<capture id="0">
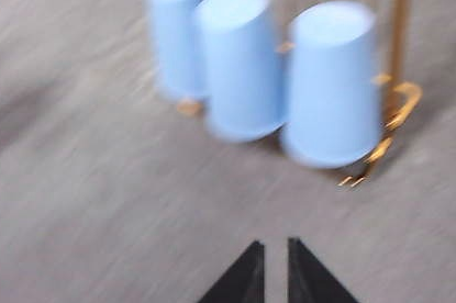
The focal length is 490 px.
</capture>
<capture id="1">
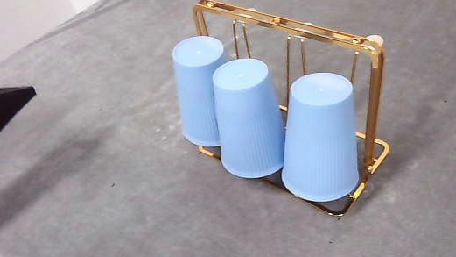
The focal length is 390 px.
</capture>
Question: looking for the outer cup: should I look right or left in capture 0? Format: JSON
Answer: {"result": "right"}

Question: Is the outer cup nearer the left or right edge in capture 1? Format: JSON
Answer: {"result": "right"}

